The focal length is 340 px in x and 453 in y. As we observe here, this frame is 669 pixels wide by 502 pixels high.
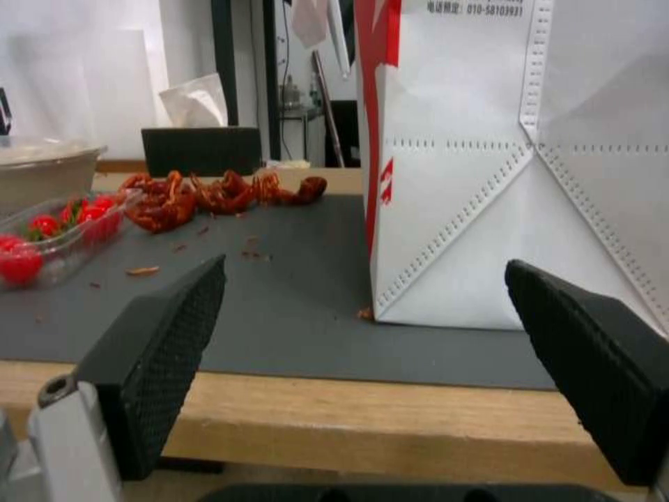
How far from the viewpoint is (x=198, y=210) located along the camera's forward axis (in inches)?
19.00

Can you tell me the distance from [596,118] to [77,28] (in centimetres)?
99.3

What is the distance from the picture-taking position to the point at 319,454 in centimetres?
15.7

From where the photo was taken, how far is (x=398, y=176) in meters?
0.21

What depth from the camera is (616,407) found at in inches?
2.95

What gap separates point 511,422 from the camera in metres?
0.16

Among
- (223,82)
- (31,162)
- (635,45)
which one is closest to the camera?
(635,45)

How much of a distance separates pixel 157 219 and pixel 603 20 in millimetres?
442

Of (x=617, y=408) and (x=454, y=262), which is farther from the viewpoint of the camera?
(x=454, y=262)

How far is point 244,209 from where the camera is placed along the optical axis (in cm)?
49.4

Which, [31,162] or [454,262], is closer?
[454,262]

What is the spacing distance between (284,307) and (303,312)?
0.02 metres

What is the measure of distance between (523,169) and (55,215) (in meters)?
0.50

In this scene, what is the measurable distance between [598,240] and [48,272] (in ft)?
1.41

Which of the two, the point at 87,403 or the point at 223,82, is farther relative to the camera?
the point at 223,82

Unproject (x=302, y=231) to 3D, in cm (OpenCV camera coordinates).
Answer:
(-4.2, -2.0, 40.8)

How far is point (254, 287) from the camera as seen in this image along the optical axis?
283mm

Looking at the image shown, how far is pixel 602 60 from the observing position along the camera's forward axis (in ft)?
0.59

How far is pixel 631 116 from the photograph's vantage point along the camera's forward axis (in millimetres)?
183

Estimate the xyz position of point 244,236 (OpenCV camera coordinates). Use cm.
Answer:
(-11.0, -1.4, 39.9)

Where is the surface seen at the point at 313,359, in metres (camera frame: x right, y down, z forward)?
(-0.013, 0.047, 0.199)

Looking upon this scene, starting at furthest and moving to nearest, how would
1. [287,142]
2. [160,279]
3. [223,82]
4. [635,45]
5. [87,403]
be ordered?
[287,142]
[223,82]
[160,279]
[635,45]
[87,403]

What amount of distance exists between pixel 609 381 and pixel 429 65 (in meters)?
0.16
